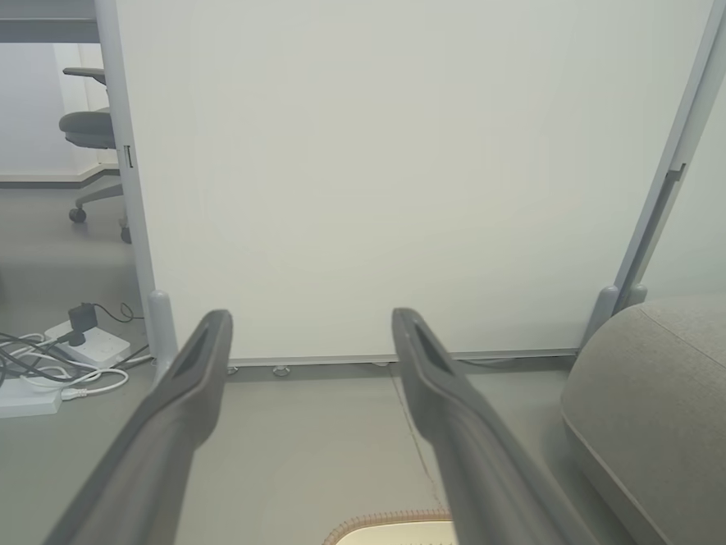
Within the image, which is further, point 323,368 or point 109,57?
point 323,368

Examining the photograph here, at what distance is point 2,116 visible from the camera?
207.2 centimetres

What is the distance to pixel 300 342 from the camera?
0.835 m

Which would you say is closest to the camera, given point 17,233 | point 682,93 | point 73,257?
point 682,93

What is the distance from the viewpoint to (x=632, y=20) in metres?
0.693

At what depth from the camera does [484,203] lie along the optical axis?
782mm

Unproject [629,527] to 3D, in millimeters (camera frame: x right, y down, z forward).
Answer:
(386, 369, 579)

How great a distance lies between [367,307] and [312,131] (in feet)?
1.179

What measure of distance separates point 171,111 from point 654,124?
85.4 cm

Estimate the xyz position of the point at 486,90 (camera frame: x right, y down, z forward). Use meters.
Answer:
(0.203, -0.301, 0.694)

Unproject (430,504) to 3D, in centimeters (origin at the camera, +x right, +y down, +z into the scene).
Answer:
(11.2, 38.4, 64.9)

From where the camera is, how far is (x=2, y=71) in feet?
6.530

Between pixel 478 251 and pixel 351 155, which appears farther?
pixel 478 251

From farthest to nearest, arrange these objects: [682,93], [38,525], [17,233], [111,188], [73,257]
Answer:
[111,188] → [17,233] → [73,257] → [682,93] → [38,525]

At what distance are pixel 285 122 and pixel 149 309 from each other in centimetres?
43.1

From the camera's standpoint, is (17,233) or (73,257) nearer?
(73,257)

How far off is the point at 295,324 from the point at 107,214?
1.662 metres

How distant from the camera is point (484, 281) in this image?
2.821 ft

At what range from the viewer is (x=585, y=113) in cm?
74.8

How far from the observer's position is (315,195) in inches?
27.83

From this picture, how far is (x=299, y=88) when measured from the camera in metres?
0.630

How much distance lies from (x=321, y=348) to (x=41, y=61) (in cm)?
244.8

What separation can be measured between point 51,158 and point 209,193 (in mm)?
2319
